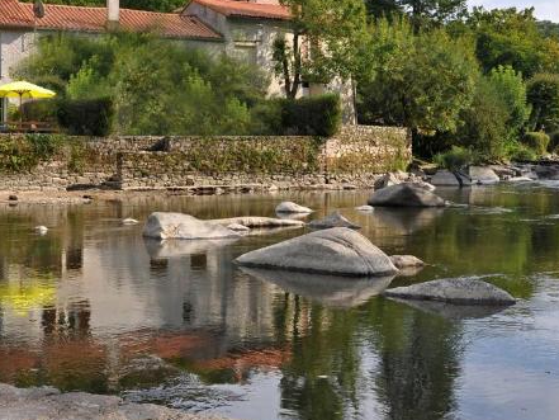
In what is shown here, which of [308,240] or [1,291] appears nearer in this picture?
[1,291]

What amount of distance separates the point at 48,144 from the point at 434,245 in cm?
1853

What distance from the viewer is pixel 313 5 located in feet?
139

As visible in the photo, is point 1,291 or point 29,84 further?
point 29,84

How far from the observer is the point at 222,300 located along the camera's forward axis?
38.5 ft

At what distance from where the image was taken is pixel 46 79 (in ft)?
123

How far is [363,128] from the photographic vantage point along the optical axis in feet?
138

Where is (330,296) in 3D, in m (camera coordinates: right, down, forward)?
(0.69, 1.19, 12.17)

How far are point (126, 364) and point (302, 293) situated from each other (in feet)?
14.3

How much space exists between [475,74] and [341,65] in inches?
427

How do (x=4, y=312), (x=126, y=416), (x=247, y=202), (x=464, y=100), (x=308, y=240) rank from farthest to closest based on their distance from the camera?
(x=464, y=100), (x=247, y=202), (x=308, y=240), (x=4, y=312), (x=126, y=416)

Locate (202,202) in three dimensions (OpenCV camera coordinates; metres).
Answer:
(-2.74, -0.28, 30.08)

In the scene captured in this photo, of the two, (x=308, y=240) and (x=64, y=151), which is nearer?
(x=308, y=240)

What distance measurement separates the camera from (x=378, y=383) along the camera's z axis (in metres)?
7.90

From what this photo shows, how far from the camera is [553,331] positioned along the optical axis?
10.5m

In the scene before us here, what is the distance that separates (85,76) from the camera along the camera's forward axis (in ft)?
119

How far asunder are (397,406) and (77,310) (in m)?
5.17

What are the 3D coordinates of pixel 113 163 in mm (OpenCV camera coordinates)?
(-6613, -1870, 33612)

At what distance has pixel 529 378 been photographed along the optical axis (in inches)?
331

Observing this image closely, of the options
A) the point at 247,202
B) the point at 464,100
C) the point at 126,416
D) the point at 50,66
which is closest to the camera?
the point at 126,416

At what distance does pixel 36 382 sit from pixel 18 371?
45 centimetres

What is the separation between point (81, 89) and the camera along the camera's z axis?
3540cm

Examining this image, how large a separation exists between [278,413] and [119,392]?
1436 millimetres
